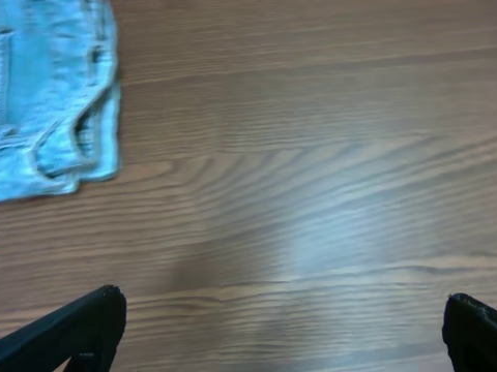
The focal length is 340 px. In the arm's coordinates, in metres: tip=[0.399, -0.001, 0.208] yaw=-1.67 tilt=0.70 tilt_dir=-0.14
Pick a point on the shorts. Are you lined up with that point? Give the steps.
Shorts: pixel (38, 87)
Going straight down, the gripper lands at: (277, 281)
Gap right in the image ~ -0.223 m
Gap up in the image ~ 0.173 m
Image right, in the arm's axes = (cos(yaw), sin(yaw)) = (cos(-1.67), sin(-1.67)) = (-0.099, -0.995)
Image up, in the arm's axes = (-sin(yaw), cos(yaw)) = (0.995, -0.099)
Move = gap right * image right + gap up * image up = -0.223 * (-0.099, -0.995) + 0.173 * (0.995, -0.099) = (0.194, 0.205) m
Goal = tip + move = (0.399, -0.001) + (0.194, 0.205) = (0.593, 0.204) m
Length of the move = sqrt(0.194**2 + 0.205**2) = 0.282 m
Lined up (within 0.02 m)? 0.282 >= 0.02, so no
